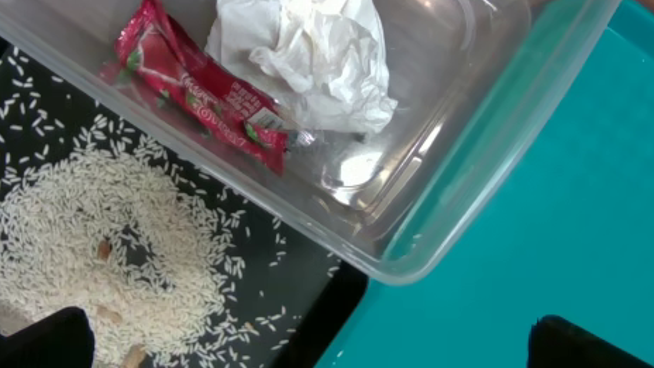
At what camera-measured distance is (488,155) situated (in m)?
0.21

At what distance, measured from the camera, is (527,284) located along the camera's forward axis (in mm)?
316

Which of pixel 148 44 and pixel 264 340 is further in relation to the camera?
pixel 264 340

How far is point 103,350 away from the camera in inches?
11.57

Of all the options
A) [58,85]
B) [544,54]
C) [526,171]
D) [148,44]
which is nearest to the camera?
[544,54]

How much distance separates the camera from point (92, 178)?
0.28 meters

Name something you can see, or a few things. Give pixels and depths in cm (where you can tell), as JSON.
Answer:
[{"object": "clear tub", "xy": [496, 129]}, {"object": "red sauce packet", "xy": [199, 78], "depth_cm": 23.2}, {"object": "crumpled napkin", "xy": [305, 21], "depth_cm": 24.3}, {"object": "black tray", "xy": [326, 326], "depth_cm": 29.9}]

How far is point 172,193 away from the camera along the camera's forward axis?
0.942 feet

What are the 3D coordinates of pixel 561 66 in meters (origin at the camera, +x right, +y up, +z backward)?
(0.102, 0.051, -0.200)

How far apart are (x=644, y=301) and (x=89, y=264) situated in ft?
1.23

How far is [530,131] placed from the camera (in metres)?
0.20

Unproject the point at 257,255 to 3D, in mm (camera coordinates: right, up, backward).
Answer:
(-45, -47, -297)

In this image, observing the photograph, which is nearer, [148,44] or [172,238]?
[148,44]

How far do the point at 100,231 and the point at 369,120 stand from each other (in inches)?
7.16

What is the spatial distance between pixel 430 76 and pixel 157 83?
16.6 cm

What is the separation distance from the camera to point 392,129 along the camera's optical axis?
29.5cm

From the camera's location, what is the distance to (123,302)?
0.29 meters

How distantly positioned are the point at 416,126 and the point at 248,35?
0.391 feet
